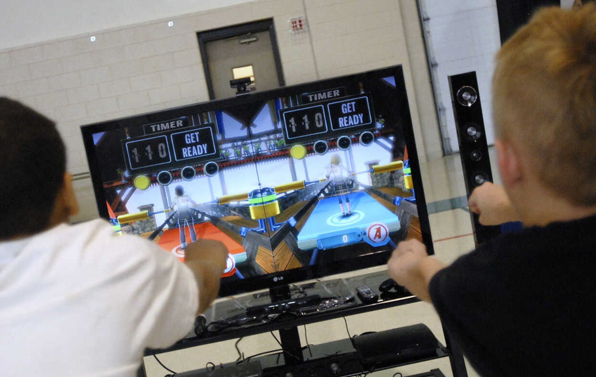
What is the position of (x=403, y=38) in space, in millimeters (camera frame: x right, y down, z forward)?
(1336, -1910, 7626)

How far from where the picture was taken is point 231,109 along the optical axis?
2260 mm

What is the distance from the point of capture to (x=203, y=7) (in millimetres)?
7391

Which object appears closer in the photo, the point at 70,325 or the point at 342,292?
the point at 70,325

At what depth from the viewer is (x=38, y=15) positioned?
7209mm

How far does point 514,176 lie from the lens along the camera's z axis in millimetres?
890

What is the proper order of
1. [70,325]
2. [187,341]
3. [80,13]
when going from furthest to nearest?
[80,13] > [187,341] > [70,325]

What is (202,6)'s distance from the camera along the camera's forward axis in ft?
24.2

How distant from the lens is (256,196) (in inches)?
89.4

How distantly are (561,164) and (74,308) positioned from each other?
27.0 inches

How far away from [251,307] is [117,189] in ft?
2.29

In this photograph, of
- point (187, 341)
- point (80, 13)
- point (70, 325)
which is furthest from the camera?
point (80, 13)

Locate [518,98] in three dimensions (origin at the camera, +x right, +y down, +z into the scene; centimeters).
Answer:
(30, -12, 82)

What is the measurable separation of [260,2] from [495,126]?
692 centimetres

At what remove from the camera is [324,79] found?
2163mm

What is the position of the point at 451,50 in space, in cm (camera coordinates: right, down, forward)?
(206, -185, 805)

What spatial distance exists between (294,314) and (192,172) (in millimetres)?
665

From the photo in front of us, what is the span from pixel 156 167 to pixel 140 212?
190mm

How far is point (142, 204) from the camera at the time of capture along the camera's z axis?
229cm

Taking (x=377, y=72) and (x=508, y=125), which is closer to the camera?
(x=508, y=125)

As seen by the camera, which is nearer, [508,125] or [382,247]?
[508,125]

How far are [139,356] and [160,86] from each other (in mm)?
6867

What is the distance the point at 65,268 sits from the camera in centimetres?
80
